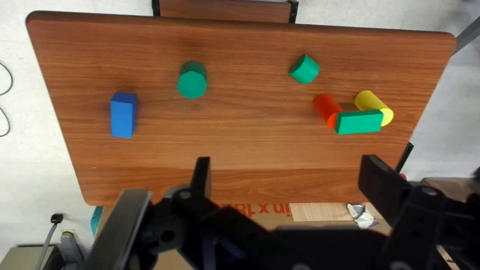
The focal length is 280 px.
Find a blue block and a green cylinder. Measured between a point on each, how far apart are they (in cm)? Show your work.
Blue block: pixel (122, 119), depth ~ 39.3 cm
Green cylinder: pixel (192, 86), depth ~ 36.6 cm
Gap in the image plane ~ 11.3 cm
Depth gap = 39.3 - 36.6 = 2.7 cm
Distance = sqrt(gap in the image plane**2 + depth gap**2) = sqrt(11.3**2 + 2.7**2) = 11.6 cm
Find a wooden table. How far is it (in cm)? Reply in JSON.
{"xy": [240, 146], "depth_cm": 48.1}
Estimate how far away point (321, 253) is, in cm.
8.4
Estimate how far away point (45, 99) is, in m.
1.25
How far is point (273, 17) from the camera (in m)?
1.05
